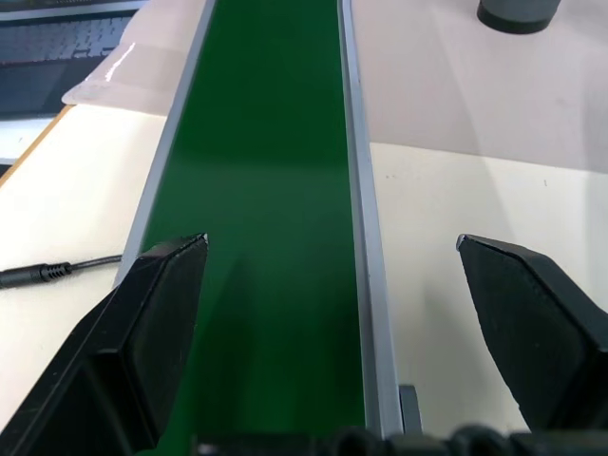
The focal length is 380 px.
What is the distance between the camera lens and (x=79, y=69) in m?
0.460

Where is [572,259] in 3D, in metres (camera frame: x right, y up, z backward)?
(0.145, -0.017, -0.196)

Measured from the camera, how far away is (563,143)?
9.80 inches

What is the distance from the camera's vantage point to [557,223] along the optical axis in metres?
0.211

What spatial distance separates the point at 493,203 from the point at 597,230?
0.057 metres

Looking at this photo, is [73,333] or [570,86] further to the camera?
[570,86]

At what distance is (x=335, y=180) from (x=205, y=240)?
0.067 meters

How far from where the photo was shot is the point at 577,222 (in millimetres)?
211

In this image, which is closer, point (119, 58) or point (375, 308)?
point (375, 308)

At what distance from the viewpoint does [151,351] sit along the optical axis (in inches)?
2.59

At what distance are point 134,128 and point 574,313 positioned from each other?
269 mm

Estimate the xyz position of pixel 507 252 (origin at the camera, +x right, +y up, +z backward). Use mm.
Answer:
(47, -5, -84)

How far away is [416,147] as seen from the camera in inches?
9.51

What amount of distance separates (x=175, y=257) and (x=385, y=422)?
2.76 inches

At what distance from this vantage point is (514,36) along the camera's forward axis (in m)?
0.326

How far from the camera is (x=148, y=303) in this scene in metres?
0.066

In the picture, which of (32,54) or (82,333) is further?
(32,54)
